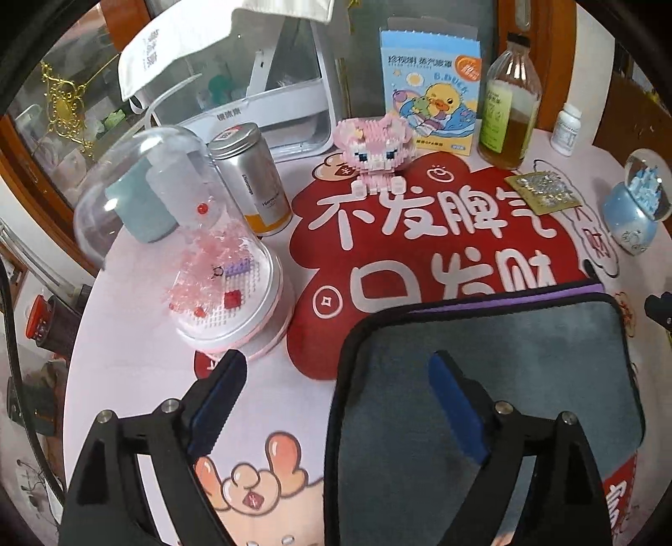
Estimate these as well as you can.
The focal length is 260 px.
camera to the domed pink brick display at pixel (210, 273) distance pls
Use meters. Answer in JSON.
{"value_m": 0.158}
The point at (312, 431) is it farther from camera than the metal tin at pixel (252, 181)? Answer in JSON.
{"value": false}
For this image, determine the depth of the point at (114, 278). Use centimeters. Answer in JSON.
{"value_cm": 28.8}
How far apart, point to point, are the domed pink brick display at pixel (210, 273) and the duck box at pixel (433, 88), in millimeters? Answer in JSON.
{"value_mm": 318}
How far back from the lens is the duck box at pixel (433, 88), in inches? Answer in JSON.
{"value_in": 9.1}
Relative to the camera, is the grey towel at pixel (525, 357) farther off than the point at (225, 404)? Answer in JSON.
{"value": true}
